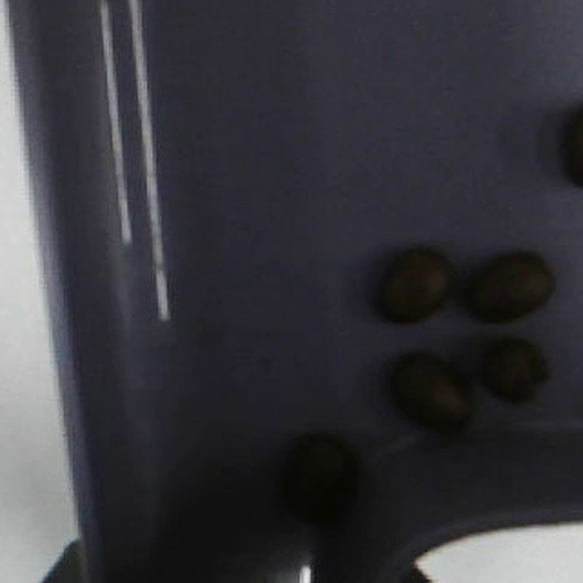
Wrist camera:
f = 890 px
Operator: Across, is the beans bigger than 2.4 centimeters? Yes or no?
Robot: no
